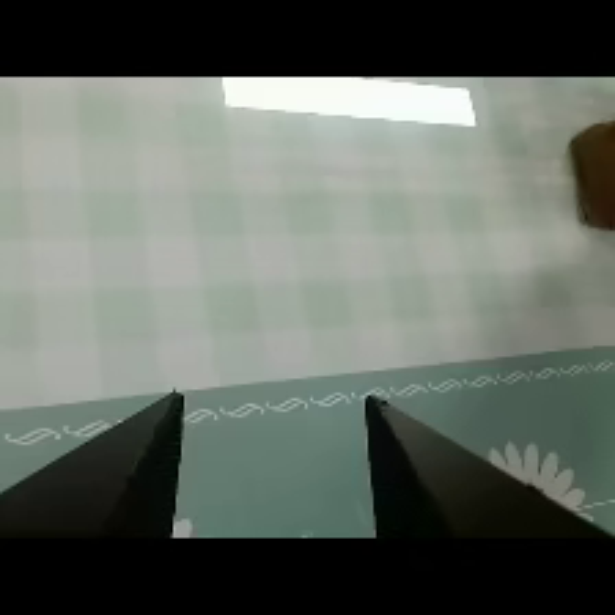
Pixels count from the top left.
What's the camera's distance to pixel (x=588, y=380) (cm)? 59.3 cm.
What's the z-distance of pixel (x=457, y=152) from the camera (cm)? 62.0 cm.
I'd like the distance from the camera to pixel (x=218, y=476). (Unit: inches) 17.5 in.
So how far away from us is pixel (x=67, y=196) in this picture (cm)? 46.9 cm.
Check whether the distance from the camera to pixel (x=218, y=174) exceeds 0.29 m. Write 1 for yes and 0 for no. 1
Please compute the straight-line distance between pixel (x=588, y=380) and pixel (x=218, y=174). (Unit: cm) 37.5 cm.
